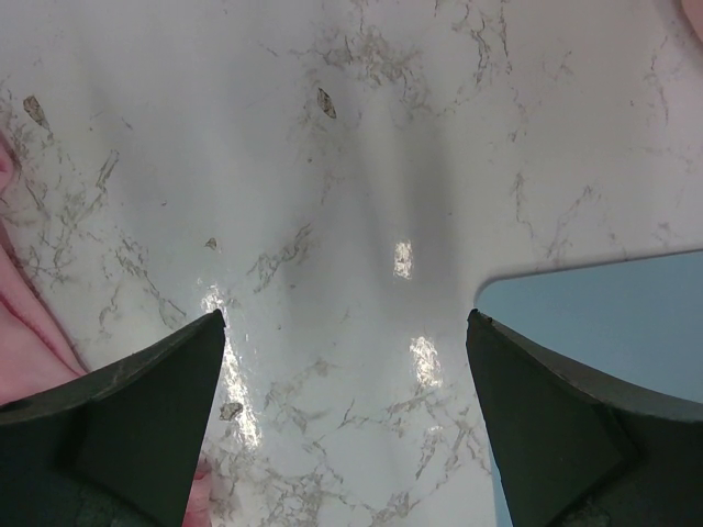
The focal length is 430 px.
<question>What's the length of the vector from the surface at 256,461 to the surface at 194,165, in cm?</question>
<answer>14.5</answer>
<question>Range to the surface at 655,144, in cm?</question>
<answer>18.6</answer>
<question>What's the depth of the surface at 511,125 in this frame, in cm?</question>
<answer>18.6</answer>
